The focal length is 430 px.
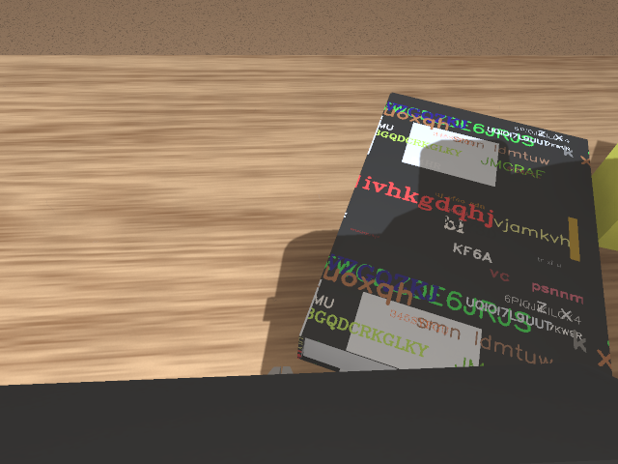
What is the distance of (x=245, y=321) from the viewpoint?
0.230m

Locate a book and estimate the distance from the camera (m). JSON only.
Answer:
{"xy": [463, 249], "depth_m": 0.232}

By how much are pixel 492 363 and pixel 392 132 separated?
6.26 inches

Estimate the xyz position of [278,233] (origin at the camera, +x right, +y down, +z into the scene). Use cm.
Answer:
(-1.9, 0.1, 26.7)

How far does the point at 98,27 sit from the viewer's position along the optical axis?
2.093 meters

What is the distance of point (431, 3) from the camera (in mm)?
2451

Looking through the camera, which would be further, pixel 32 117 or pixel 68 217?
pixel 32 117

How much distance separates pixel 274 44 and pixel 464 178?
203.5cm

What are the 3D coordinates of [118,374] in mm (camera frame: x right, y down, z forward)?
(-92, 69, 210)

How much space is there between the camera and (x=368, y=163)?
269 millimetres

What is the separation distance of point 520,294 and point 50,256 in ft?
0.842

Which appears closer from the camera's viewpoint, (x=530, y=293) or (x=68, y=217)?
(x=530, y=293)

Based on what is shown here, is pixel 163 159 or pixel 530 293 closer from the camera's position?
pixel 530 293

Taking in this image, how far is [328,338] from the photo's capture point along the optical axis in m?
0.197

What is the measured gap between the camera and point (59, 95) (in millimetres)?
338

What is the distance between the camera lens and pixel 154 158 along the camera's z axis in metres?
0.301

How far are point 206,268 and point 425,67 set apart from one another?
27.7 cm

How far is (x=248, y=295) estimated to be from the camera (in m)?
0.240
